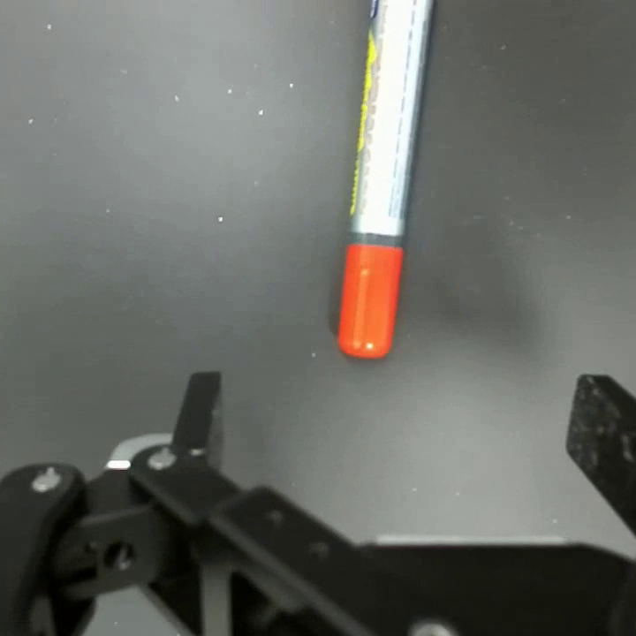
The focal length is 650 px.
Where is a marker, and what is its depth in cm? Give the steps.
Location: (389, 132)
Edge pixels: (354, 174), (410, 180)
Size in the image = √((410 - 354)² + (180 - 174)²) = 56 px
Physical size ≈ 1.8 cm
Depth = focal length × physical size / size in the image = 650 × 1.8 / 56 = 20.9 cm
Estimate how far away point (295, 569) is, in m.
0.082
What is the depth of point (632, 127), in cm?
21.6
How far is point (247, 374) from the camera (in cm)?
22.8
